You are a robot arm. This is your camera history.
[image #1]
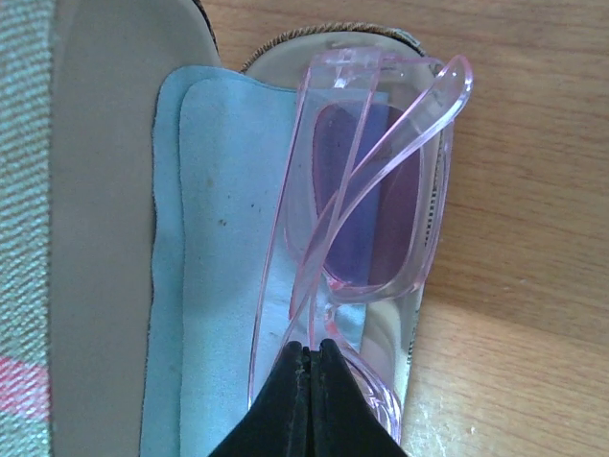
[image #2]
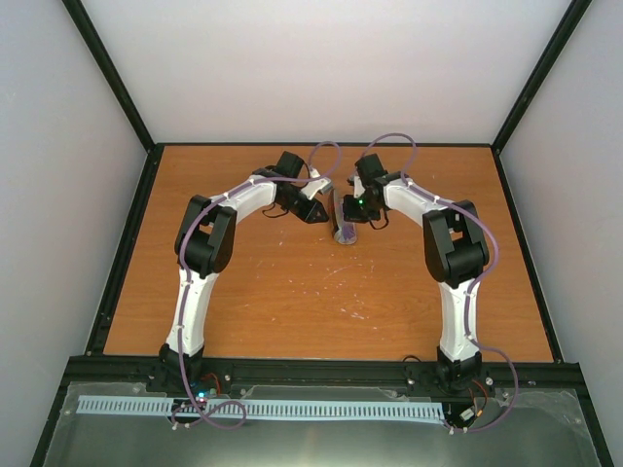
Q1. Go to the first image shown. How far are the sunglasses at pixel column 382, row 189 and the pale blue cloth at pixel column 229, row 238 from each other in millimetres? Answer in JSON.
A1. {"value_mm": 46}

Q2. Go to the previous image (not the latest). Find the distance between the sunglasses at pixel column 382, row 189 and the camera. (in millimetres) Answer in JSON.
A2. {"value_mm": 107}

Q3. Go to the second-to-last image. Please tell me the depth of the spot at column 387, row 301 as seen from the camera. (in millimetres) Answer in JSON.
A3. {"value_mm": 111}

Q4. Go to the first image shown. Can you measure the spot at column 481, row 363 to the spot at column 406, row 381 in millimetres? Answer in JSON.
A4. {"value_mm": 23}

